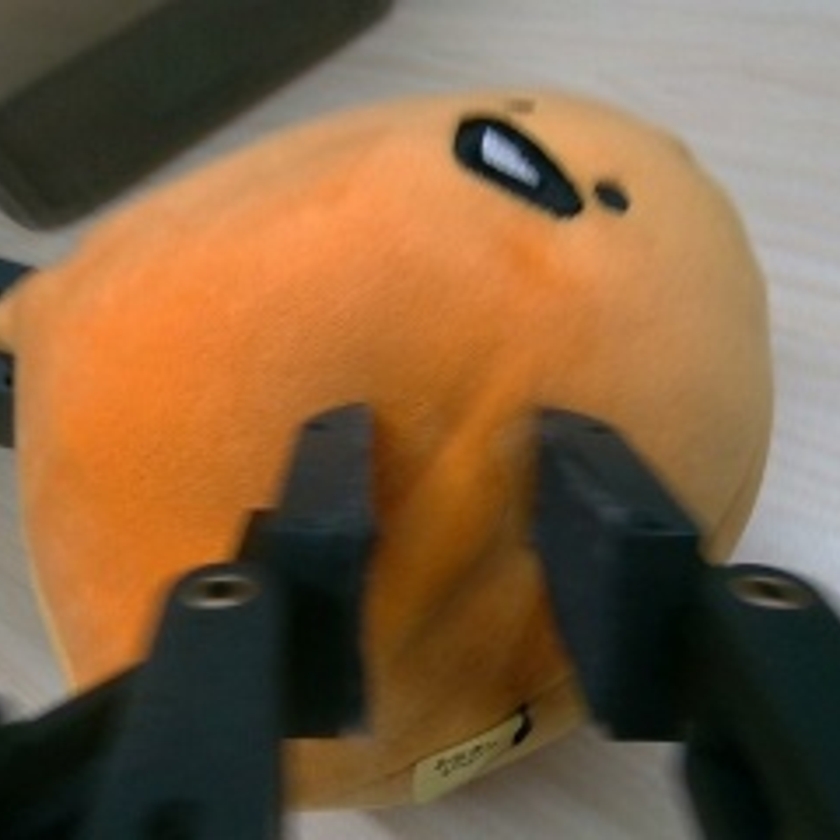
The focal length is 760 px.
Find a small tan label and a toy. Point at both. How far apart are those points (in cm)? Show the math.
Small tan label: at (463, 761), depth ~ 10.8 cm
Toy: at (456, 260), depth ~ 11.6 cm
Offset across the image ~ 7.3 cm
Depth offset = 11.6 - 10.8 = 0.8 cm
Distance = sqrt(offset across the image**2 + depth offset**2) = sqrt(7.3**2 + 0.8**2) = 7.3 cm
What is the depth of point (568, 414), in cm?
9.9
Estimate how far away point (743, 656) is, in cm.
6.0
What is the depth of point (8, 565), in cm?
21.5
